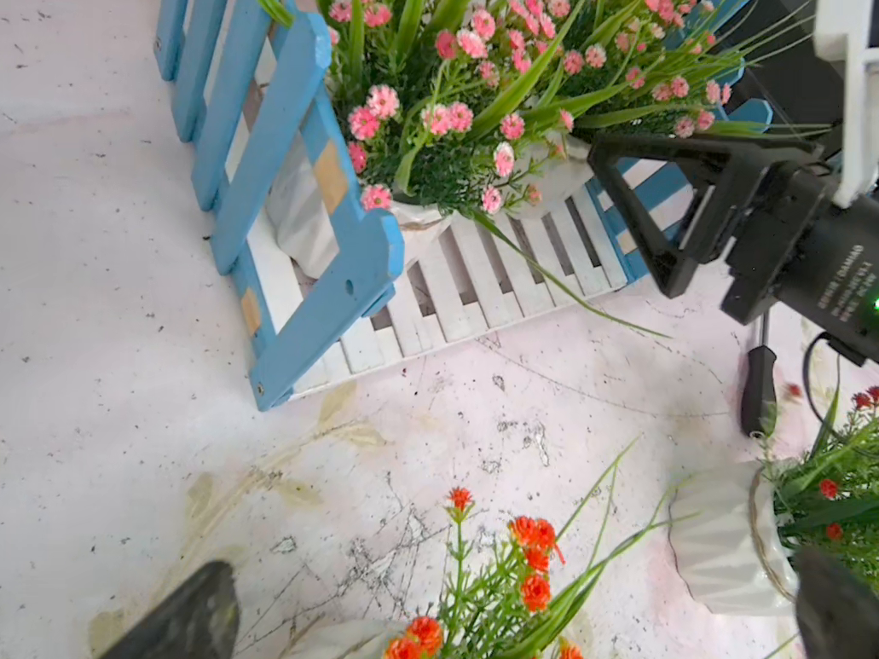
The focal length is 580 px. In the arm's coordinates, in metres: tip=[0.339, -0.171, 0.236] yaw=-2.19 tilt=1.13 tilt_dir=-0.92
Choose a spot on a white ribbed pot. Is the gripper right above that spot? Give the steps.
White ribbed pot: pixel (737, 574)
Spot straight below the gripper: (256, 636)
Offset right in the image ≈ 0.270 m
Offset up in the image ≈ 0.035 m
Image right, in the arm's axes = (cos(yaw), sin(yaw)) = (cos(-2.19), sin(-2.19)) = (-0.580, -0.814)
Image up, in the arm's axes = (-sin(yaw), cos(yaw)) = (0.814, -0.580)
Move = offset right × image right + offset up × image up = 0.270 × (-0.580, -0.814) + 0.035 × (0.814, -0.580) = (-0.128, -0.240) m
New position = tip + move = (0.339, -0.171) + (-0.128, -0.240) = (0.211, -0.411) m
Distance to move = √((-0.128)² + (-0.240)²) = 0.272 m
Lined up (within 0.02 m)? 0.272 ≥ 0.02, so no
